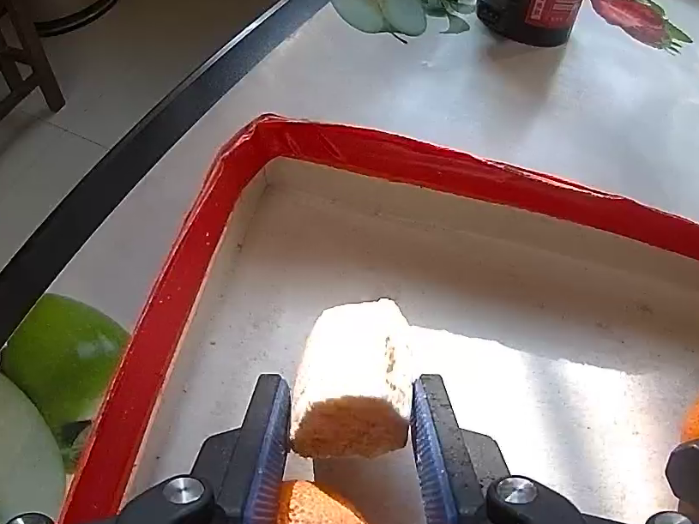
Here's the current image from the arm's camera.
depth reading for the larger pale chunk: 10.3 centimeters
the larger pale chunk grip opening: 2.5 centimeters
